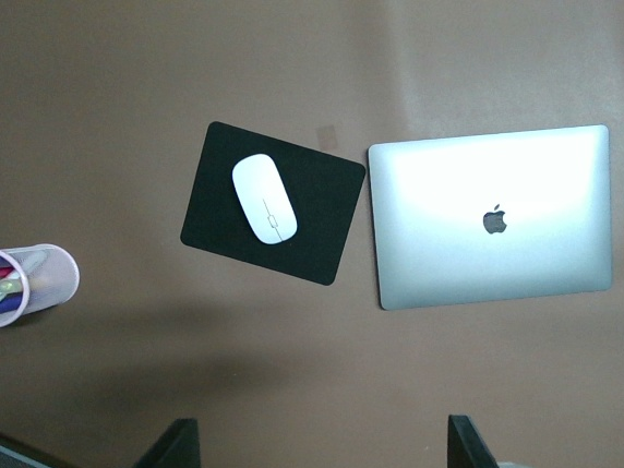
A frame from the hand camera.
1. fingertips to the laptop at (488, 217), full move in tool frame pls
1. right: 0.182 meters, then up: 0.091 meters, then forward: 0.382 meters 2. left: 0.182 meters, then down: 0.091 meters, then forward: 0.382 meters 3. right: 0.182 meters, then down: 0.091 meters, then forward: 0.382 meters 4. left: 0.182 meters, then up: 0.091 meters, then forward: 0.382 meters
1
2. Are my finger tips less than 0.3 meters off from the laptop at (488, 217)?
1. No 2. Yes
1
